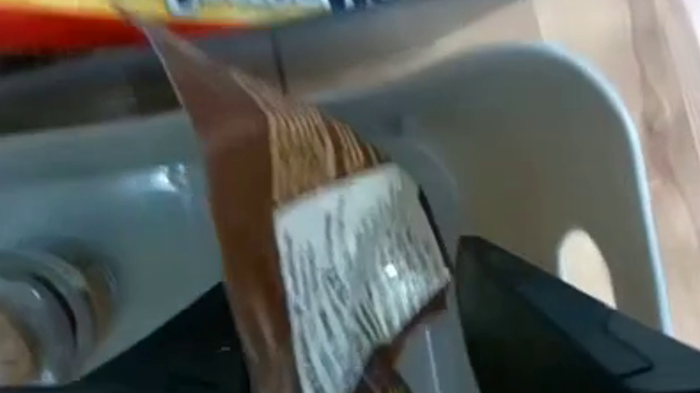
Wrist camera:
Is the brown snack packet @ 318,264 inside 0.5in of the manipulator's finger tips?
No

